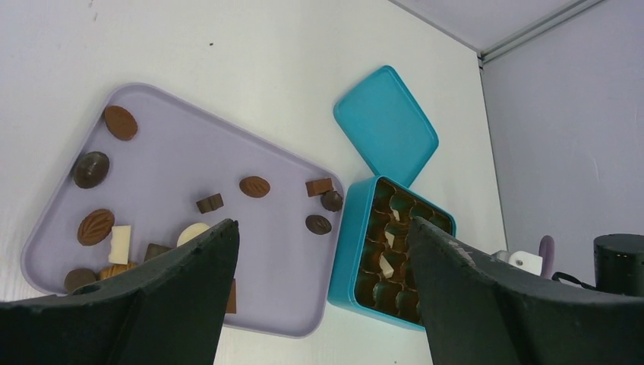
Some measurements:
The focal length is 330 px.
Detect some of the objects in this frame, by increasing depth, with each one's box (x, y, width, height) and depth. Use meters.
brown oval chocolate: [77, 209, 38, 37]; 0.297 m
round dark chocolate: [72, 151, 37, 38]; 0.298 m
rectangular white chocolate: [108, 225, 23, 40]; 0.302 m
brown oval chocolate: [104, 106, 34, 35]; 0.324 m
brown square chocolate: [196, 193, 28, 21]; 0.355 m
gray tray: [21, 84, 324, 253]; 0.364 m
brown oval chocolate: [239, 176, 31, 22]; 0.392 m
teal box: [328, 65, 128, 265]; 0.429 m
brown oval chocolate: [305, 214, 27, 21]; 0.434 m
brown square chocolate: [306, 178, 27, 19]; 0.443 m
round dark chocolate: [321, 190, 22, 22]; 0.444 m
rectangular white chocolate: [379, 256, 15, 22]; 0.459 m
teal lid: [333, 65, 105, 122]; 0.563 m

